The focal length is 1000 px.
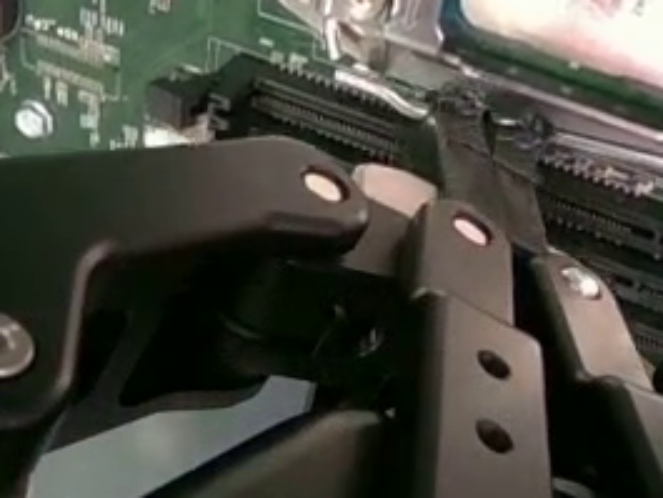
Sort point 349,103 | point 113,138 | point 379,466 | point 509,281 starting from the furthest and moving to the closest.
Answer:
point 113,138 > point 349,103 > point 509,281 > point 379,466

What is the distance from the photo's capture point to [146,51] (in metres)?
0.180

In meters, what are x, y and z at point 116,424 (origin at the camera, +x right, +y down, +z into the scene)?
(-0.021, 0.017, 0.100)

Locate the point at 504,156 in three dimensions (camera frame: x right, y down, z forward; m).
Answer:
(0.026, -0.014, 0.146)

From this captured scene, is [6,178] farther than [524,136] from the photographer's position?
No

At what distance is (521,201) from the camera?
0.137 metres

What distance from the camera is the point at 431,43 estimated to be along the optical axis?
148 mm

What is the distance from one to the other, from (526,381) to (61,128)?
0.134 meters

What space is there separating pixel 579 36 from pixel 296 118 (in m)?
0.053

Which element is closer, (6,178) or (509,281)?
(6,178)

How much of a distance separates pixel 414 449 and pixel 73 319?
28 mm

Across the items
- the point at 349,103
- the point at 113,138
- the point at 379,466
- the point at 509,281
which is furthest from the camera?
the point at 113,138

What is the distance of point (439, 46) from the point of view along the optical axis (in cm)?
14.7

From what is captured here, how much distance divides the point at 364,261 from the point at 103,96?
9.6cm

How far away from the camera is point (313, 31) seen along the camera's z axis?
0.537 ft

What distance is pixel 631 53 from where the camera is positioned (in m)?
0.135

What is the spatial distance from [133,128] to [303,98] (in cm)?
4.2

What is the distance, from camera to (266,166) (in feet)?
0.360

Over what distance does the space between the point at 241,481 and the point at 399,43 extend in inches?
3.57

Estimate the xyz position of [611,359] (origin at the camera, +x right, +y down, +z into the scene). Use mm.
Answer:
(31, 12, 109)

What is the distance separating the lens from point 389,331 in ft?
0.361

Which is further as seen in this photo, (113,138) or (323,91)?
(113,138)

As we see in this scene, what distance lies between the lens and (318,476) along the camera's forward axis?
0.263 ft
